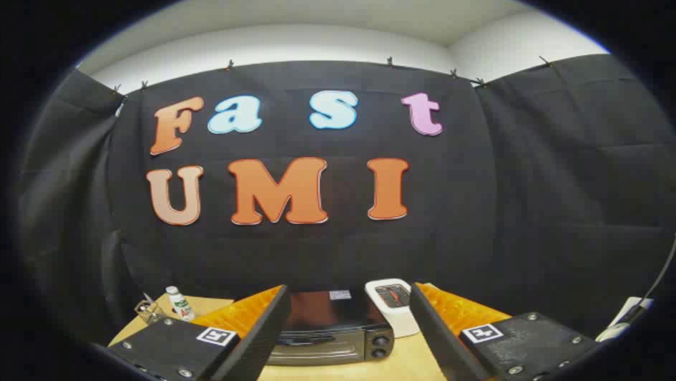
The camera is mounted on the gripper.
Looking at pixel <228, 335> and the white box-like appliance at <393, 304>, the camera sits closer to pixel <228, 335>.
Of the two, the dark toaster oven at <333, 331> and pixel <518, 279>, the farther is pixel <518, 279>.
The distance from the camera to pixel <277, 363> is 40.5 cm.
Looking at pixel <293, 251> and pixel <421, 364>, the camera sits closer to pixel <421, 364>.
The estimated depth of pixel <262, 186> from the camera is 85.7 cm.
The z-distance from the camera to pixel <257, 150> is 86.7 cm.
The distance of the white box-like appliance at <393, 304> from pixel <421, 364> is about 22.1 cm.
